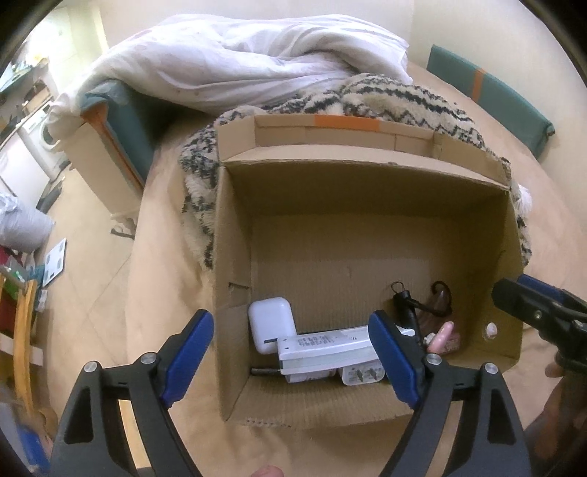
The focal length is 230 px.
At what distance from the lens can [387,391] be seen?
0.156 m

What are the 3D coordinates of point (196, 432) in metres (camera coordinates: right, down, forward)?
(-0.103, 0.199, 0.170)

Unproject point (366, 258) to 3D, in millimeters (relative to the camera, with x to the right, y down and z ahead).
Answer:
(83, 10, 241)

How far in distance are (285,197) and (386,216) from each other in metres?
0.126

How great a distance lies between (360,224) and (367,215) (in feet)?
0.050

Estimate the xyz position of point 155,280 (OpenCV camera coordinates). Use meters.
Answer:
(-0.182, 0.041, 0.264)

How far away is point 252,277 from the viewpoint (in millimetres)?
238

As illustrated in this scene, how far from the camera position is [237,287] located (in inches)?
7.09

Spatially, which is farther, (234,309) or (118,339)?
(118,339)

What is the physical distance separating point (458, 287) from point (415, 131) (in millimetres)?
245

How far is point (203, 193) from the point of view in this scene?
247 millimetres

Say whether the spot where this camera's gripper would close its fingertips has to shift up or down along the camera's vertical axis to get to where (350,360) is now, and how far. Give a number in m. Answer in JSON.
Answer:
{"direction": "down", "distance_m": 0.057}

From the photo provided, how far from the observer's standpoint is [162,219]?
0.315 m

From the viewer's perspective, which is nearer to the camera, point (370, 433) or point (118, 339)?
point (370, 433)

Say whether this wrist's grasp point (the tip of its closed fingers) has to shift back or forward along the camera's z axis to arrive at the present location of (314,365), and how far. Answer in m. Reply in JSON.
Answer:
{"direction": "forward", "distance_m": 0.033}

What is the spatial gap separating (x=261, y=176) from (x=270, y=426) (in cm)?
18.2

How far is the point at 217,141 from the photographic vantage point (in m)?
0.147

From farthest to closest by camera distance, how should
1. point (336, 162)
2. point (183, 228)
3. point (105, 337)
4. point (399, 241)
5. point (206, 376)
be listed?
point (105, 337) → point (183, 228) → point (399, 241) → point (206, 376) → point (336, 162)

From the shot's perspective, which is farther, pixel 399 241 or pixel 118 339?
pixel 118 339

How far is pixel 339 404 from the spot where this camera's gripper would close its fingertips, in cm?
9.5

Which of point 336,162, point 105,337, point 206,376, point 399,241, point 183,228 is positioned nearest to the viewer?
point 336,162

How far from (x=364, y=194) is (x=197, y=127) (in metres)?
0.436

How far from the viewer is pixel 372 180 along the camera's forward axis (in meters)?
0.174

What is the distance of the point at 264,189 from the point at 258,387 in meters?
0.179

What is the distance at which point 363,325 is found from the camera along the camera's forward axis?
0.738 ft

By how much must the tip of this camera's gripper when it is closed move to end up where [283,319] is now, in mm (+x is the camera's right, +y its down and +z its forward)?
(-7, 32, 80)

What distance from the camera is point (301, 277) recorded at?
23.8 centimetres
